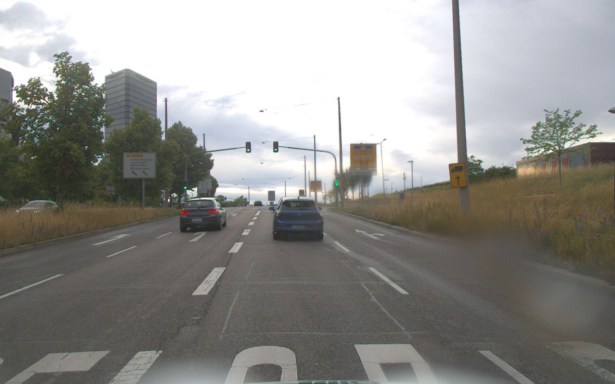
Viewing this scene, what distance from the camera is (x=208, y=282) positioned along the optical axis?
920cm

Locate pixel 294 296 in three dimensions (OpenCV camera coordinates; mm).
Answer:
(-268, 1554, 7819)

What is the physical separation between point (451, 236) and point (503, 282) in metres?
7.49

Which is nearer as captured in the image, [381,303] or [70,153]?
[381,303]

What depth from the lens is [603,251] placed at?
10.1m

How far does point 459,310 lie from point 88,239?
1719 cm

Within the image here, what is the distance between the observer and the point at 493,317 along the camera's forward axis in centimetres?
670

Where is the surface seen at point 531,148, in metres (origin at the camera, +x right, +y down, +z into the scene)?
(12.39, -2.19, 29.25)

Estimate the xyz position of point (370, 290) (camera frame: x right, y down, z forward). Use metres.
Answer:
(0.93, 1.57, 8.39)

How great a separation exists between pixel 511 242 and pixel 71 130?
2151cm

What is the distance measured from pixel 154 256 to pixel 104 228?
12.3 metres

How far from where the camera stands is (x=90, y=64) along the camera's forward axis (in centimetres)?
2697

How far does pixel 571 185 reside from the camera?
2820 centimetres

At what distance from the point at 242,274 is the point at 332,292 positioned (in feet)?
7.88

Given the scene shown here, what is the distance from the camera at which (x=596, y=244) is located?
34.5 feet

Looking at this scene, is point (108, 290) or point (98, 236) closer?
point (108, 290)

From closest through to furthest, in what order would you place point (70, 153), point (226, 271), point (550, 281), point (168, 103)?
point (550, 281)
point (226, 271)
point (70, 153)
point (168, 103)

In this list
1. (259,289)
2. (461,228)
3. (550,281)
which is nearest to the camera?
(259,289)

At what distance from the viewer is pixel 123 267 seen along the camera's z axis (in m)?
11.9

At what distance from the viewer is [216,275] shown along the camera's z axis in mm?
10091

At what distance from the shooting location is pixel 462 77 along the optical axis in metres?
20.4

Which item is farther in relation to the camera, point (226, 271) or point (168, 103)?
point (168, 103)

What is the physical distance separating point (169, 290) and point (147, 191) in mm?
35336
